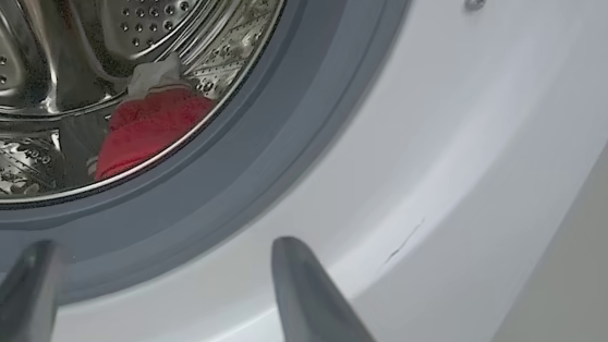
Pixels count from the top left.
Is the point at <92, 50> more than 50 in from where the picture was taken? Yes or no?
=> no
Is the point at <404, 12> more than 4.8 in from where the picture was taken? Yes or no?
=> yes
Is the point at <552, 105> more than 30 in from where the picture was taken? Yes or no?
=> no
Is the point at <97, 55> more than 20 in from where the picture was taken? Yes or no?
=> yes
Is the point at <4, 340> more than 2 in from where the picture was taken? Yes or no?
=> yes
